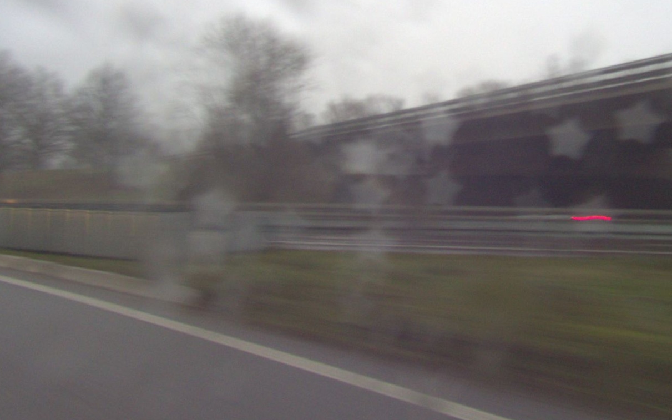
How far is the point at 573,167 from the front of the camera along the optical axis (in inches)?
1733

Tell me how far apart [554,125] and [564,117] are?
2.90 feet

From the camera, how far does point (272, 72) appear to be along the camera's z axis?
143 ft

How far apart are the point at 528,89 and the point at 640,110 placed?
6404mm

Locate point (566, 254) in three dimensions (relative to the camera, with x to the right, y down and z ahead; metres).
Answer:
(3.95, 0.76, 9.15)

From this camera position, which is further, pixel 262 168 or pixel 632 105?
pixel 262 168

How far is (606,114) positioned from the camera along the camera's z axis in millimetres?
26755

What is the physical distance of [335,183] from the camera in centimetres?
4502

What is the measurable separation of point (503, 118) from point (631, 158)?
668 inches

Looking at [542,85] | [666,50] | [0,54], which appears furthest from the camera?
[0,54]

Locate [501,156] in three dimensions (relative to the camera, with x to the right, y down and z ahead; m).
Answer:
(13.96, -4.39, 45.14)

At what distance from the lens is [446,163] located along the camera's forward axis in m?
46.0

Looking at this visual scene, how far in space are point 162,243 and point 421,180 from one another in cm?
3569

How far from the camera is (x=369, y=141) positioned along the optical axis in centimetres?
4696

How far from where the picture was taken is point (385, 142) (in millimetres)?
45049

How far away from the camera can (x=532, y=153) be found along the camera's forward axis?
146 ft

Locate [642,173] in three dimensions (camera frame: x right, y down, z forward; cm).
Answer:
(2450, -278, 4161)

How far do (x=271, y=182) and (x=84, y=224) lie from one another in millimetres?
35307

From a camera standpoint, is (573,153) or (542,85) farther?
(573,153)

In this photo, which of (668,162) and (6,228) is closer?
(6,228)

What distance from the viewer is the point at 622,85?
2412 cm

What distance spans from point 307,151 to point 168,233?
4023cm

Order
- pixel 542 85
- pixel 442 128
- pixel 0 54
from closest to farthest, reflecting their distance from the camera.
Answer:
pixel 542 85, pixel 442 128, pixel 0 54
